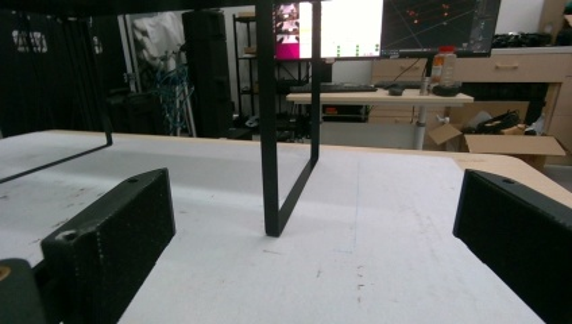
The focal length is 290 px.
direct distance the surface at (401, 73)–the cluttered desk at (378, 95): 1.08 metres
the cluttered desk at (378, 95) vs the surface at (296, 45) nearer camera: the cluttered desk at (378, 95)
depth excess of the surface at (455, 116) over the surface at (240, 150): 1.73 metres
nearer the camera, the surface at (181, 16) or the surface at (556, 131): the surface at (556, 131)
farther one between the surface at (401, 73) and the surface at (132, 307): the surface at (401, 73)
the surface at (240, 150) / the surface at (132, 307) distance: 0.31 metres
